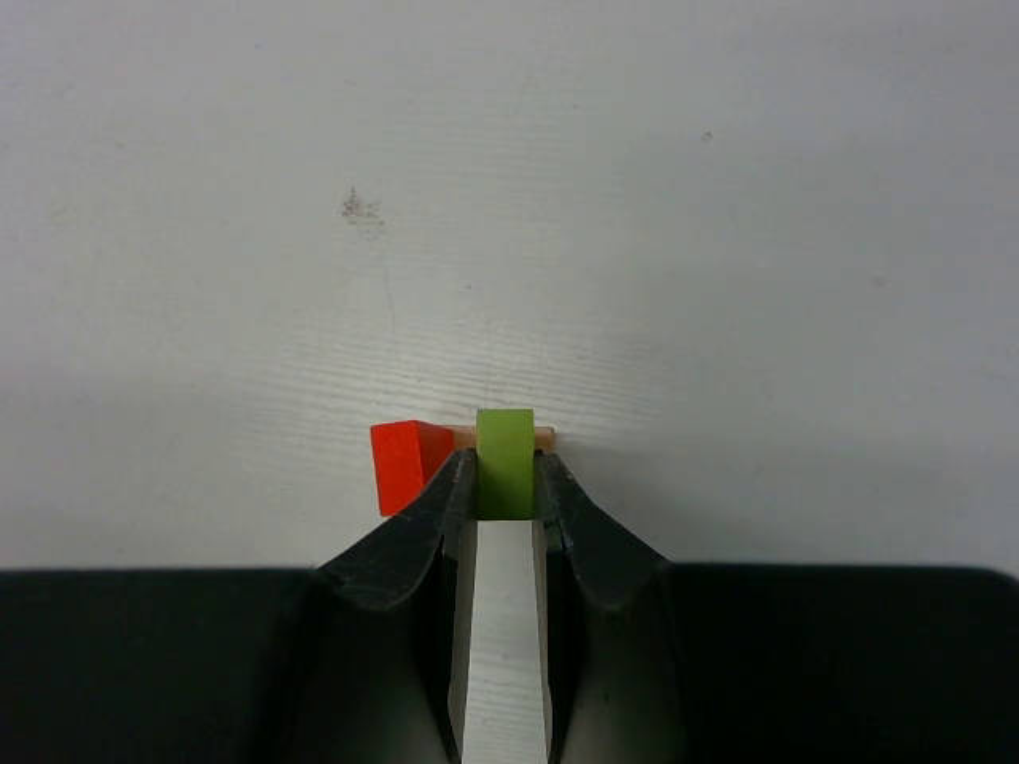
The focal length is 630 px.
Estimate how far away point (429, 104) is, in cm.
25.6
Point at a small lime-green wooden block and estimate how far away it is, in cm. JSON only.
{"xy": [505, 452], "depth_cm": 14.4}
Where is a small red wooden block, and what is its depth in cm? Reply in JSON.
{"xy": [408, 463], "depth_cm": 16.4}
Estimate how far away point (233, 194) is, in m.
0.259
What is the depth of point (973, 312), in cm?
22.5
